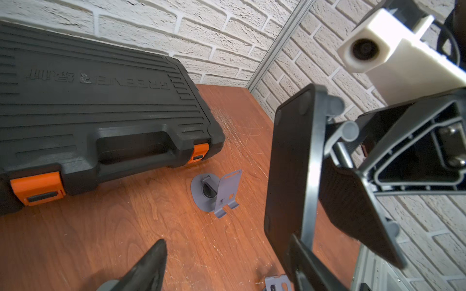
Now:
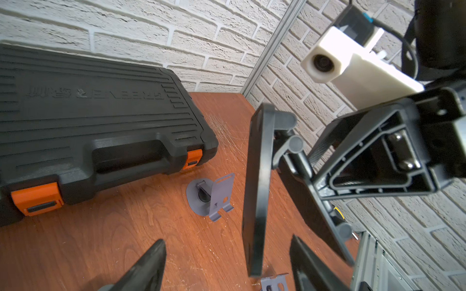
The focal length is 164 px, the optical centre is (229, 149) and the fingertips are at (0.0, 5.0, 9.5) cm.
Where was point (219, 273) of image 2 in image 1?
[223, 271]
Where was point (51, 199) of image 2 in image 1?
[52, 189]
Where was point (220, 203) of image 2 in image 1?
[226, 200]
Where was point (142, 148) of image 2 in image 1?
[147, 140]
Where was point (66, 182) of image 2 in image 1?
[68, 172]
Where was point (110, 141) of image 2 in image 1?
[115, 130]
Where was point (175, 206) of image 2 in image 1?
[179, 200]
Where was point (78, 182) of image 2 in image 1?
[81, 173]
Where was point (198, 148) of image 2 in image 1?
[205, 142]
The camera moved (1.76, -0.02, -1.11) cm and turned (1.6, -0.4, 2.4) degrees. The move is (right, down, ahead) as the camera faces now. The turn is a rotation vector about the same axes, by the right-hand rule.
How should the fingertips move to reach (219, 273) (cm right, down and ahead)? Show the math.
In image 1: (223, 271)
Lens distortion: small
With the camera's turn undone = (223, 271) rotated by (-1.6, 0.4, -2.4) degrees = (229, 278)
Parallax in x = 229 − 219 = 10 px
Pixels from centre = 229 − 229 = 0 px
Depth = (focal length × move right − pixels from centre × move ahead) / parallax = (164 × 1.76 − 0 × (-1.11)) / 10 = (288.64 − 0) / 10 = 288.64 / 10 = 28.9 cm
Right of the camera ≈ -1.8 cm
Down from the camera ≈ 20.5 cm
From the fingertips = (right, down, depth) − fingertips = (-1.8, 20.5, 28.9) − (0.0, 5.0, 9.5) = (-1.8, 15.5, 19.4) cm
Would the fingertips close on that exact spot? no
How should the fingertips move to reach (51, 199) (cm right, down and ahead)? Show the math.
In image 1: (52, 189)
Lens distortion: small
With the camera's turn undone = (52, 189) rotated by (-1.6, 0.4, -2.4) degrees = (55, 201)
Parallax in x = 55 − 51 = 4 px, too small to triangulate
Depth by eye ≈ 20.6 cm
Right of the camera ≈ -22.6 cm
Down from the camera ≈ 5.8 cm
From the fingertips = (right, down, depth) − fingertips = (-22.6, 5.8, 20.6) − (0.0, 5.0, 9.5) = (-22.6, 0.8, 11.1) cm
Would the fingertips close on that exact spot? no
